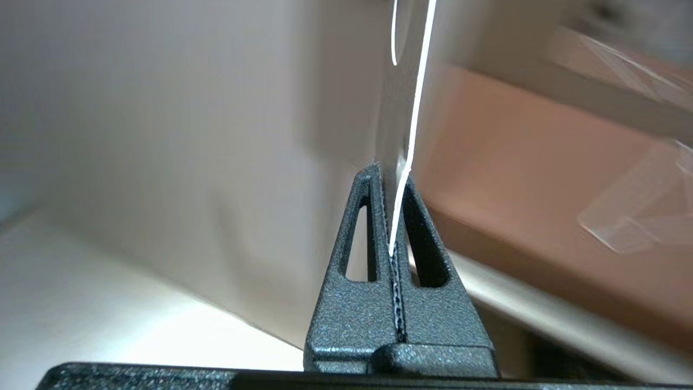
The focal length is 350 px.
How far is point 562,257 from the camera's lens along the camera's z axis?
51.3 centimetres

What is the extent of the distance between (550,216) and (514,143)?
15.0cm

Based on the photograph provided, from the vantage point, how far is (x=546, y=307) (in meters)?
0.557

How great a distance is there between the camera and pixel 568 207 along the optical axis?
57.2 centimetres

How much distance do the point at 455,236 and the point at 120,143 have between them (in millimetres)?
540

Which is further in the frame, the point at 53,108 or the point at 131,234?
the point at 131,234

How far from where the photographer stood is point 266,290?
0.683 metres

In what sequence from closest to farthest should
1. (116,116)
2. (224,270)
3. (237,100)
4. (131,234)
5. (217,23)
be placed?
(217,23) → (237,100) → (116,116) → (224,270) → (131,234)

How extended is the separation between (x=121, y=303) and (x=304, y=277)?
625mm

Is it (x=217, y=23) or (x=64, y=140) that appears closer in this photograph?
(x=217, y=23)

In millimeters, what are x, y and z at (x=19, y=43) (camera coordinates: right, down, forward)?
(-439, -204, 469)

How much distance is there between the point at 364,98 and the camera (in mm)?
288

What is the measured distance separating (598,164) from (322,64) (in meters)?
0.579

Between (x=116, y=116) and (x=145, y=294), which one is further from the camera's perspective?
(x=145, y=294)

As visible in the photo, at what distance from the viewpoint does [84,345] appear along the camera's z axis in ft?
2.724

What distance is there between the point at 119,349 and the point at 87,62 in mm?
705

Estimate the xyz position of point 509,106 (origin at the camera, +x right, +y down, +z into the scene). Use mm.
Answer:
(286, -158, 616)

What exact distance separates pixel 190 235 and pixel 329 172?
0.410 metres

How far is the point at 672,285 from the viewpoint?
1.650 feet

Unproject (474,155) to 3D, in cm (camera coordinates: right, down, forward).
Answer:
(22.2, -7.2, 61.3)

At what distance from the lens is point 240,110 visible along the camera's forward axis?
0.364 meters

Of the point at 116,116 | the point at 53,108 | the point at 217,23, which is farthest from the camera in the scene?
the point at 53,108

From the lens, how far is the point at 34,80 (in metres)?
0.517
